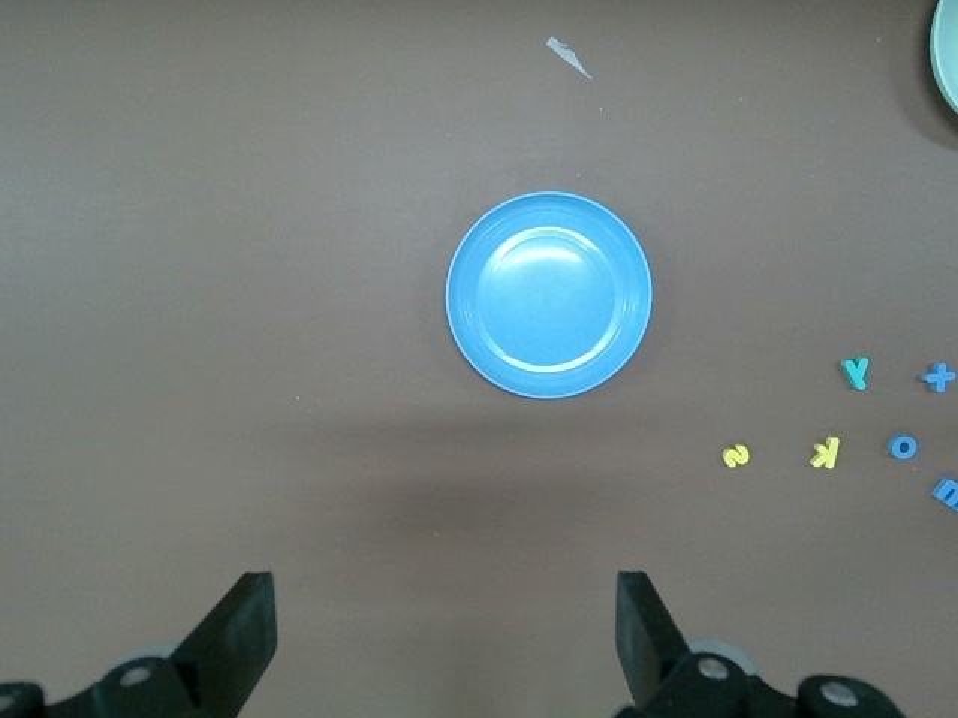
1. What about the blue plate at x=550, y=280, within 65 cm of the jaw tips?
Yes
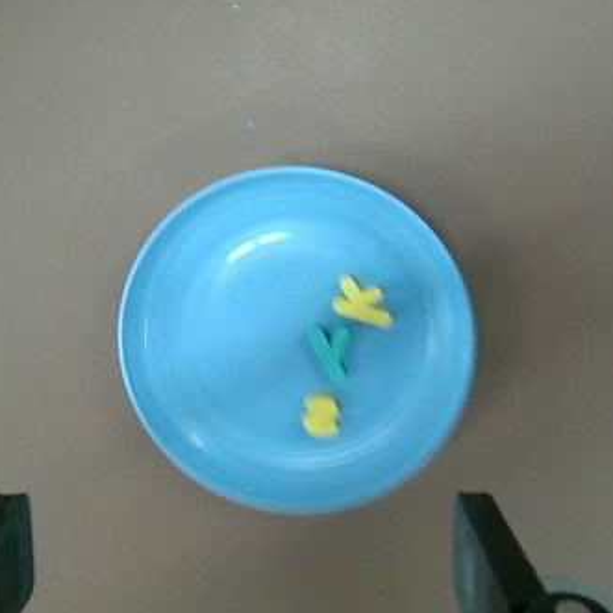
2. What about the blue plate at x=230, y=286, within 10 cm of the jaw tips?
No
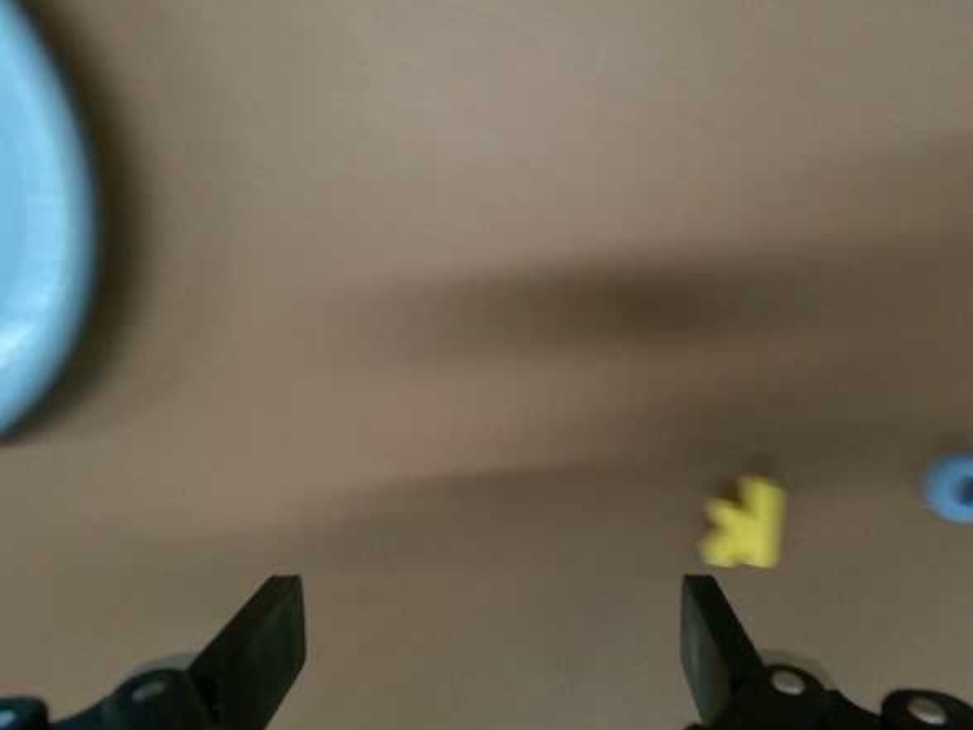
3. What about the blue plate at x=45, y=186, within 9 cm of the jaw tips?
No
